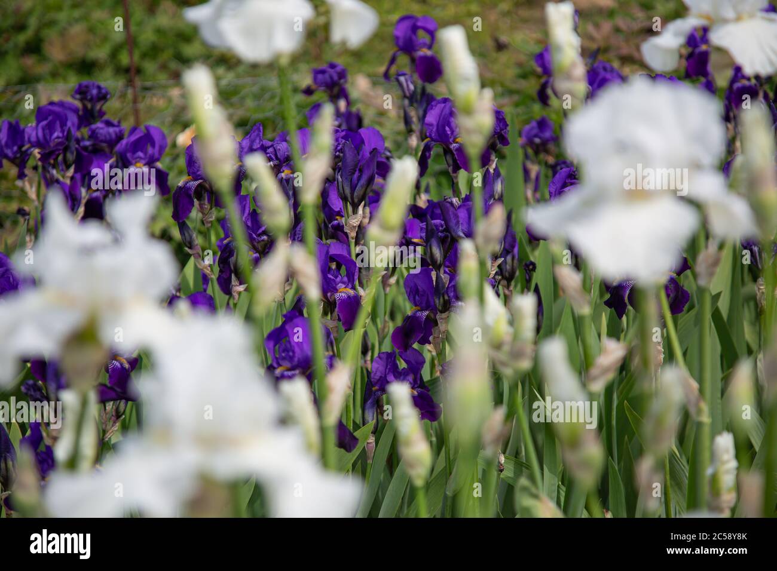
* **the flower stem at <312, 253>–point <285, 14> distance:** 6 inches
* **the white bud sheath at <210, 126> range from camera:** 26 inches
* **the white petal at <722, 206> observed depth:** 25 inches
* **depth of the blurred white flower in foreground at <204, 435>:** 23 inches
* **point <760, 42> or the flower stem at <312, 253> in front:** the flower stem at <312, 253>
